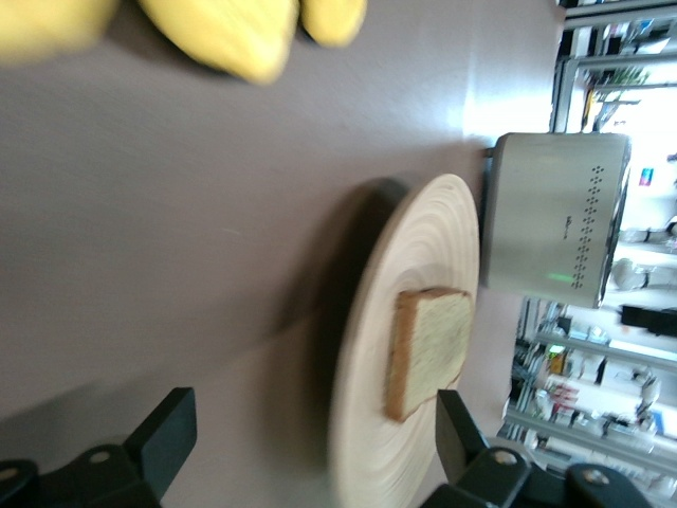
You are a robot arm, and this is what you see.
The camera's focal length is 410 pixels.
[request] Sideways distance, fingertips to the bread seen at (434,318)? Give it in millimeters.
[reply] Approximately 85 mm right.
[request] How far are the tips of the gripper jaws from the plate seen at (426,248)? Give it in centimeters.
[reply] 20.6 cm away.
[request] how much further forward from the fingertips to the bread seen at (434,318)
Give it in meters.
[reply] It's 0.171 m.
